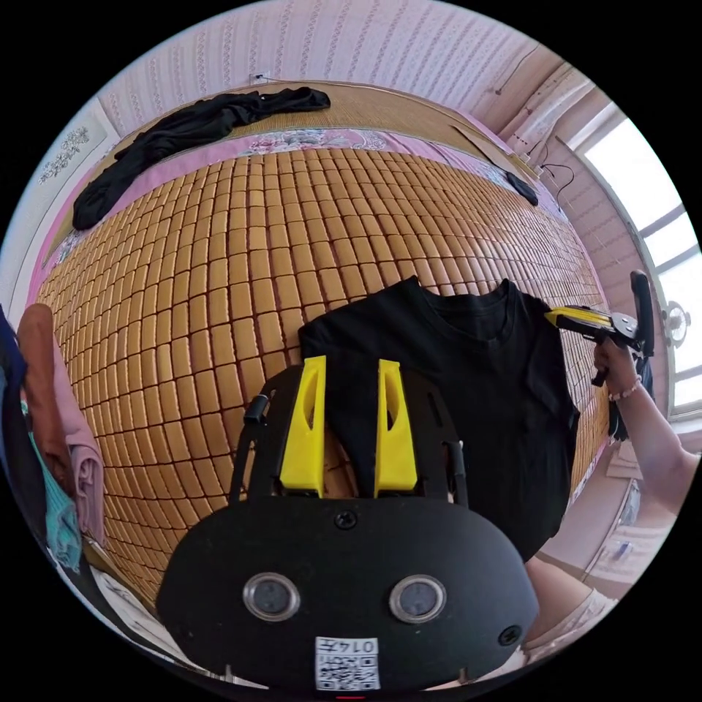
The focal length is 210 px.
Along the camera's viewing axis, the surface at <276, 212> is 9.3 inches out.
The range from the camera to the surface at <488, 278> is 11.7 inches.
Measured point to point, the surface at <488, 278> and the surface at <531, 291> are 6.0 inches apart.
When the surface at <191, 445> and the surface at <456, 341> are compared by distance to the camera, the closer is the surface at <191, 445>.
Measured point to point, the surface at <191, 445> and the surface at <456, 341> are 13.5 inches apart.
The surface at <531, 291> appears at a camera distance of 13.0 inches.
